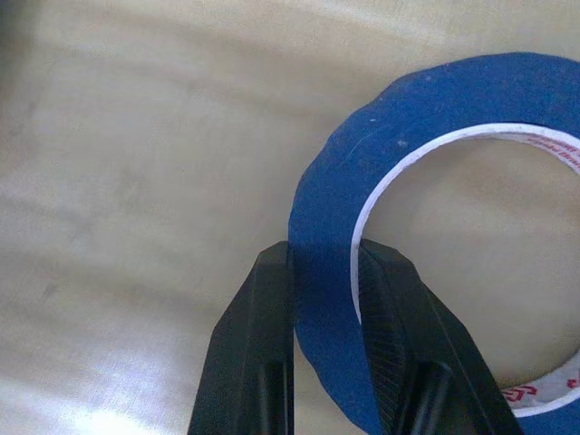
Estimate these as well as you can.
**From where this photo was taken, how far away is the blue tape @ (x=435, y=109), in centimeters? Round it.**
9 centimeters.

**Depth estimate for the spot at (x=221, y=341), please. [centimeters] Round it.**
7 centimeters.

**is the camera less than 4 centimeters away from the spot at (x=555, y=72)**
No.

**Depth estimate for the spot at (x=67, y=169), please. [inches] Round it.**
4 inches.

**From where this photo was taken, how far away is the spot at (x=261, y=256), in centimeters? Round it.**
9 centimeters.

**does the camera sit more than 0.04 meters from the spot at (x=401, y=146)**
Yes.

